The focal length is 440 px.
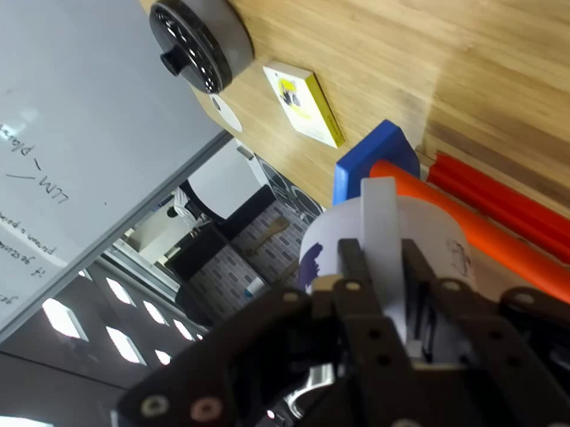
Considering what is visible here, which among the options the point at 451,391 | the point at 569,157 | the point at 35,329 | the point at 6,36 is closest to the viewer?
the point at 451,391

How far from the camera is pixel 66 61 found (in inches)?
47.22

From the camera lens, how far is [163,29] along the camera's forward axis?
51.8 centimetres

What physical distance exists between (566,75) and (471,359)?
0.717 feet

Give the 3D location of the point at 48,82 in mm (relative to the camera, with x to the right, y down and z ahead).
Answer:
(-633, -354, 1198)

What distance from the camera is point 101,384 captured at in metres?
3.54

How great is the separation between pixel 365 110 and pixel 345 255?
321mm

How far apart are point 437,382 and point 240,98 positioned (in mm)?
701

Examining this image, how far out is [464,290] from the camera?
12.4 centimetres

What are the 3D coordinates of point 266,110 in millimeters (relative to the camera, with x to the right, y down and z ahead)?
(-29, -162, 685)

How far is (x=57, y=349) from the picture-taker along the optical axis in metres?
3.42

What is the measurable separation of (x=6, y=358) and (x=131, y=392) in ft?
11.66

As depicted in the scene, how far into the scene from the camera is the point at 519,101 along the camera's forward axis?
0.922ft

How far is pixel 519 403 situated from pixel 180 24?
505mm

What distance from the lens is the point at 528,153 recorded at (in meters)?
0.31

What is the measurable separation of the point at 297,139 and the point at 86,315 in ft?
12.90

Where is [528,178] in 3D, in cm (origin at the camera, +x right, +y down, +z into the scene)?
(18.8, -2.7, 33.0)

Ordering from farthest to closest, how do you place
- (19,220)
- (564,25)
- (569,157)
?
(19,220) → (569,157) → (564,25)

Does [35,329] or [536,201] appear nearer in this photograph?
[536,201]

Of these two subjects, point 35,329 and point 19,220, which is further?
point 35,329

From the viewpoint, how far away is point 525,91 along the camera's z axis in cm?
27.2

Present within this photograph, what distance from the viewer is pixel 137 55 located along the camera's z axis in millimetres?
1298

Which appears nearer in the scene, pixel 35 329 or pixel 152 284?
pixel 35 329
